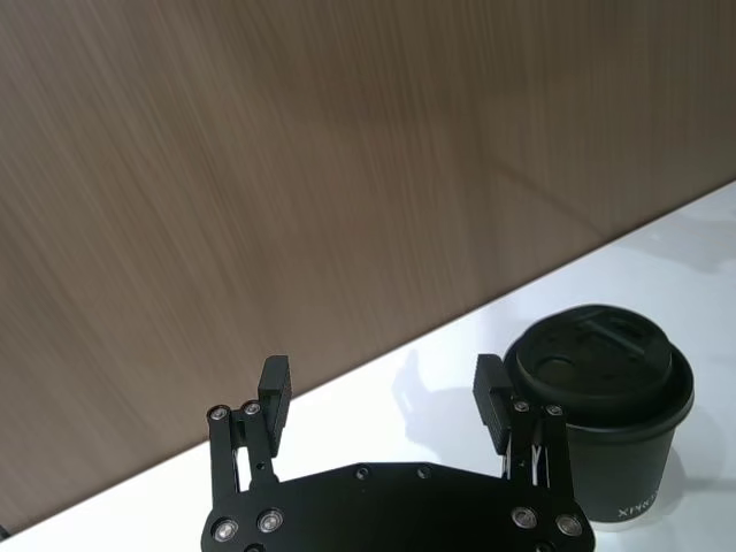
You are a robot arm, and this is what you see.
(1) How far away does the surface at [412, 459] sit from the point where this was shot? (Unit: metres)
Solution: 0.294 m
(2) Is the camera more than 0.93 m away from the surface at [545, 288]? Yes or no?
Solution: no
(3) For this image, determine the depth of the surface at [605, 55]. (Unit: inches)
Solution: 17.9 in
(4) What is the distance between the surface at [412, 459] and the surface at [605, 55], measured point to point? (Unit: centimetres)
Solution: 43.0 cm
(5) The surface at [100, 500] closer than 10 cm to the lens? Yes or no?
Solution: no
